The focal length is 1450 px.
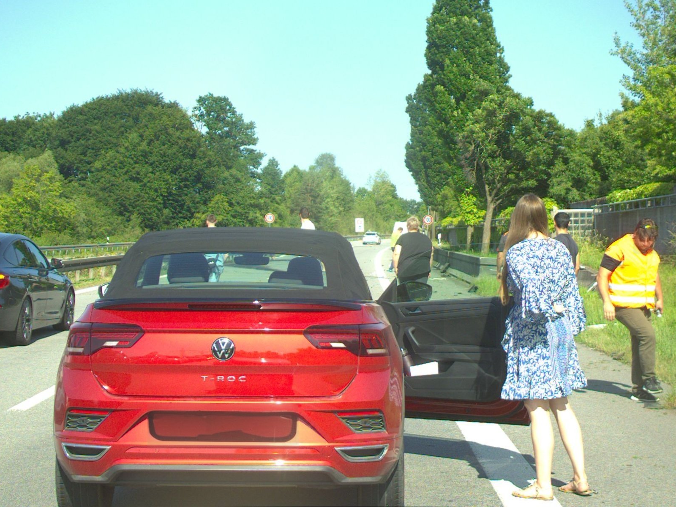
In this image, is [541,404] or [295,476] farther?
[541,404]

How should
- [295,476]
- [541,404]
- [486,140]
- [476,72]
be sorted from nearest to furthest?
[295,476]
[541,404]
[486,140]
[476,72]

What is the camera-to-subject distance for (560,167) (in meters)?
54.9

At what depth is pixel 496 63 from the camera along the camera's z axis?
2511 inches

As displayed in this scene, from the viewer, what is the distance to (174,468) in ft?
22.3

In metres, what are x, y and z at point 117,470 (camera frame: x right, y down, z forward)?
(-1.04, 1.01, 6.80)

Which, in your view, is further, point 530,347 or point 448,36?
point 448,36

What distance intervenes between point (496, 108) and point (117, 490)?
4697 centimetres

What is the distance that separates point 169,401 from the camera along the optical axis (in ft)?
22.4

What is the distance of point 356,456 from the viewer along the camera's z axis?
6.81 meters

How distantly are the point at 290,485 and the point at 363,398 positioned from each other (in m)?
0.53

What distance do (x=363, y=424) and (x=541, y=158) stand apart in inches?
1889

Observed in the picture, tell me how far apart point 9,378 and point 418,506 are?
767cm

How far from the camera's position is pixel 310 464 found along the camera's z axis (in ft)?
22.3

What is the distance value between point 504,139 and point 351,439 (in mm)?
47758

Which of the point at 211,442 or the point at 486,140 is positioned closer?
the point at 211,442

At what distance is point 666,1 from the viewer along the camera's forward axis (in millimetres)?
43239

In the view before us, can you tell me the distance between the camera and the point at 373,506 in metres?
7.19

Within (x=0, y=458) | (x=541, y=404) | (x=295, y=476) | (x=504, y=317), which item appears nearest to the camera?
(x=295, y=476)

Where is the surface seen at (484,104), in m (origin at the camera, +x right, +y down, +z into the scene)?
(6.44, -6.49, 63.48)

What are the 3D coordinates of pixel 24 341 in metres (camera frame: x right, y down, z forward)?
(-3.97, 1.11, 18.33)

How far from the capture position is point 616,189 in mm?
50549

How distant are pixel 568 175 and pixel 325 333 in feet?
153
